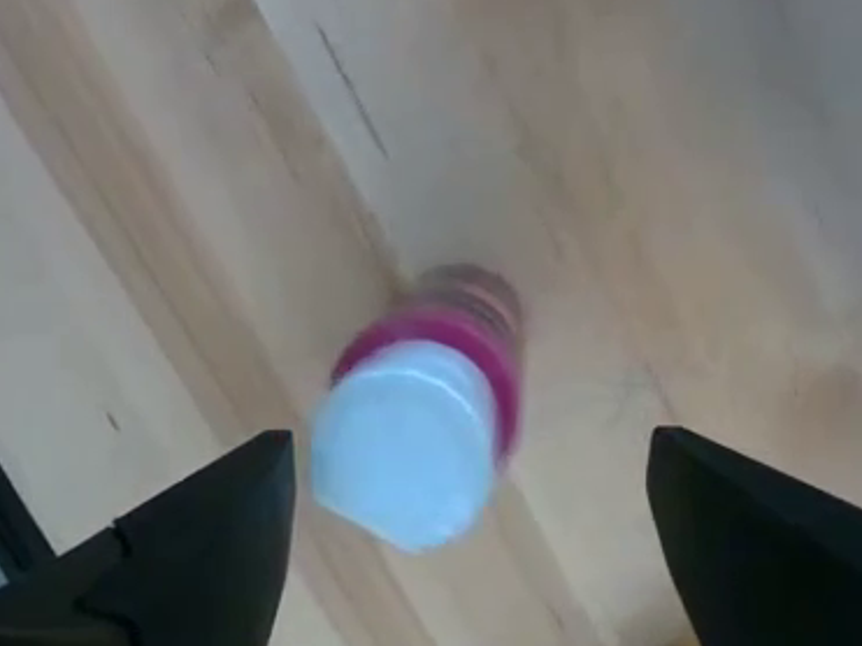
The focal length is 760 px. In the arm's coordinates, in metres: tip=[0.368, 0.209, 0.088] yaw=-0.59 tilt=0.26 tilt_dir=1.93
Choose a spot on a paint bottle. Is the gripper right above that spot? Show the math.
Paint bottle: at (419, 410)
Spot straight below the gripper: (492, 467)
Error right in the image ≈ -0.010 m
Error up in the image ≈ 0.010 m
Image right, in the arm's axes = (cos(yaw), sin(yaw)) = (cos(-0.59), sin(-0.59)) = (0.831, -0.556)
Image up, in the arm's axes = (-sin(yaw), cos(yaw)) = (0.556, 0.831)
Move = error right × image right + error up × image up = -0.010 × (0.831, -0.556) + 0.010 × (0.556, 0.831) = (-0.003, 0.014) m
Target = tip + move = (0.368, 0.209) + (-0.003, 0.014) = (0.365, 0.223) m
Length of the move = √((-0.003)² + 0.014²) = 0.014 m
Lined up (within 0.02 m)? 0.014 < 0.02, so yes
